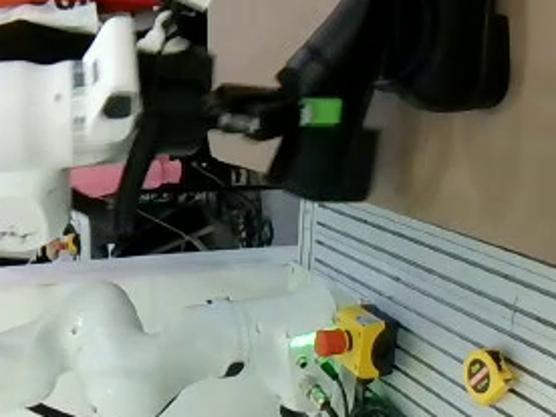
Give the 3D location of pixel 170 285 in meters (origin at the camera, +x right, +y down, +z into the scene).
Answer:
(-0.320, 0.224, 2.144)

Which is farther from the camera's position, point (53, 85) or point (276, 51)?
point (276, 51)

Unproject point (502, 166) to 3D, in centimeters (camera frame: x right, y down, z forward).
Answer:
(18.1, -3.7, 57.4)

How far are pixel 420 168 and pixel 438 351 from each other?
307 millimetres

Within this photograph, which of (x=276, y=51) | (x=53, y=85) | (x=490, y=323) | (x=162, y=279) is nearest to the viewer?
(x=53, y=85)

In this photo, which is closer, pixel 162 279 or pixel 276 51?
pixel 276 51

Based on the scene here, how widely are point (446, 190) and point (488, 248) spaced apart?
18.4 centimetres

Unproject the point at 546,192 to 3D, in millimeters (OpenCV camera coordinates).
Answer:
(202, -16, 529)

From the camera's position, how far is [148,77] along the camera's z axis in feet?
1.857

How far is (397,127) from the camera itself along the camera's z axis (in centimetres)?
70.9

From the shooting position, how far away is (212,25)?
1.149 m

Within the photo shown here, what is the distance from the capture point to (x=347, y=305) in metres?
1.085

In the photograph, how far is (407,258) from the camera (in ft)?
3.087

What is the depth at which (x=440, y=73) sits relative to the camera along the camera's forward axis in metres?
0.526

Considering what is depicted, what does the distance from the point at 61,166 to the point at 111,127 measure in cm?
5.2

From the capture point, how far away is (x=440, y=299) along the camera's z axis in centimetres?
88.4

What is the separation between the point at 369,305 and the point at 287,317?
12.6 cm

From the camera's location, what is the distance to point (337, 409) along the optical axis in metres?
1.052

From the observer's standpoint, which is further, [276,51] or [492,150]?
[276,51]

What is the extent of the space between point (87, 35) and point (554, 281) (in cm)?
154.6

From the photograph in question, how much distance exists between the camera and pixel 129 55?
546mm

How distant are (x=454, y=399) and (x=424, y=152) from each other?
35.0 cm

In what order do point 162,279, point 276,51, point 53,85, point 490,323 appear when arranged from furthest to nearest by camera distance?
point 162,279 → point 276,51 → point 490,323 → point 53,85
